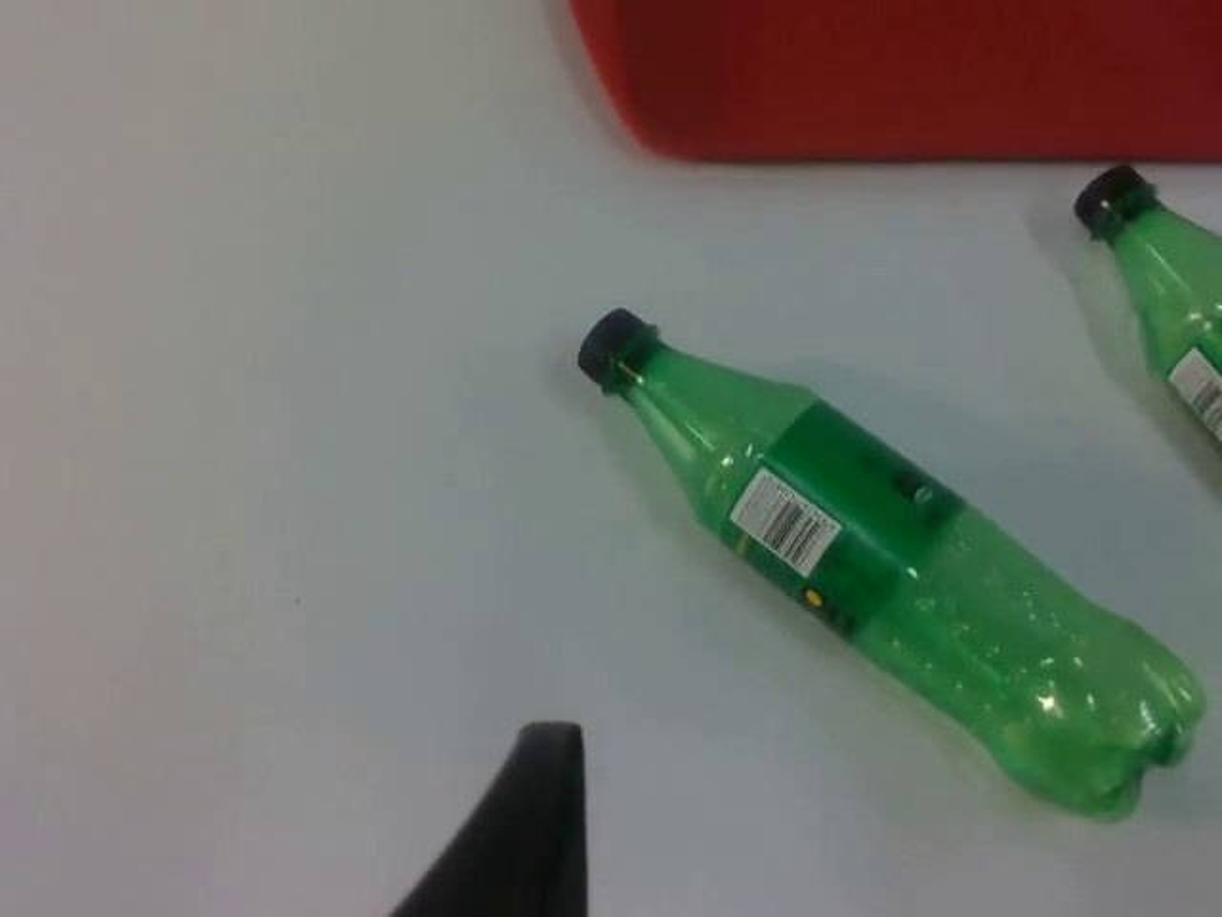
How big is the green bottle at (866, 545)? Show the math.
True size ≈ 23.8 cm
Edges: (588, 336), (1157, 763)
Size in pixels = √((1157 - 588)² + (763 - 336)²) = 711 px
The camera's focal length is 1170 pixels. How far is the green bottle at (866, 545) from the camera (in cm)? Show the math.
Distance = focal length · true size / size in pixels = 1170 · 23.8 / 711 = 39.2 cm
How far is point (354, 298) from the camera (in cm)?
47.4
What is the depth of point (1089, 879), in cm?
38.7
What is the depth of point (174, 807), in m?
0.370
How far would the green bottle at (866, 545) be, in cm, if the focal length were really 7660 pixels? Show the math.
Distance = focal length · true size / size in pixels = 7660 · 23.8 / 711 = 256.4 cm
